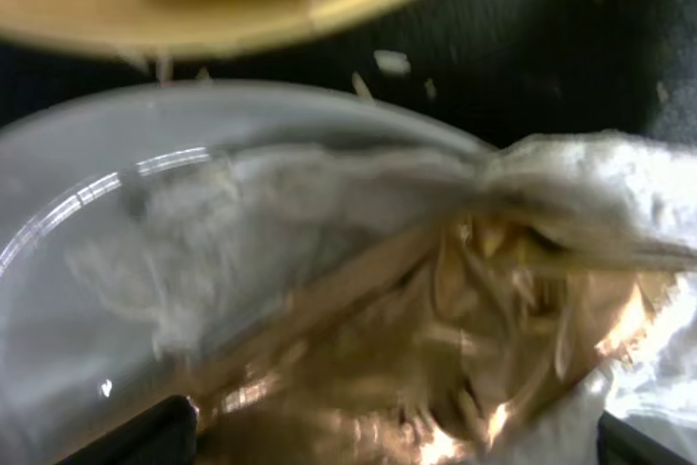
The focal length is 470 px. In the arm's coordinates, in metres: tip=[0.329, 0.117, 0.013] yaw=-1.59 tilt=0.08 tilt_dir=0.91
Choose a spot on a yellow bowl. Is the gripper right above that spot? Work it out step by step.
Yellow bowl: pixel (185, 26)
Going straight down, the gripper lands at: (375, 422)
Offset right in the image ≈ -0.035 m
Offset up in the image ≈ 0.074 m
Image right, in the arm's axes = (cos(yaw), sin(yaw)) = (cos(-1.59), sin(-1.59)) = (-0.019, -1.000)
Image up, in the arm's axes = (-sin(yaw), cos(yaw)) = (1.000, -0.019)
Move = offset right × image right + offset up × image up = -0.035 × (-0.019, -1.000) + 0.074 × (1.000, -0.019) = (0.075, 0.034) m
New position = tip + move = (0.329, 0.117) + (0.075, 0.034) = (0.404, 0.151) m
Length of the move = √(0.075² + 0.034²) = 0.082 m
Lined up (within 0.02 m)? 0.082 ≥ 0.02, so no
